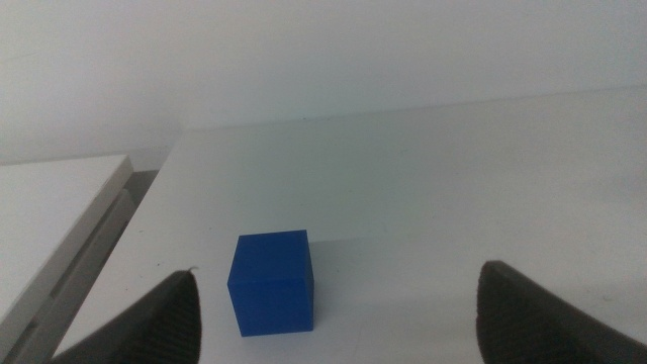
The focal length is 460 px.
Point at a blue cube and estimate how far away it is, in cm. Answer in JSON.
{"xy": [270, 283], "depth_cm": 28.8}
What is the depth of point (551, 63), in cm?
59.0
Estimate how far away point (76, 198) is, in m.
0.498
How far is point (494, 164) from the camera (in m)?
0.478
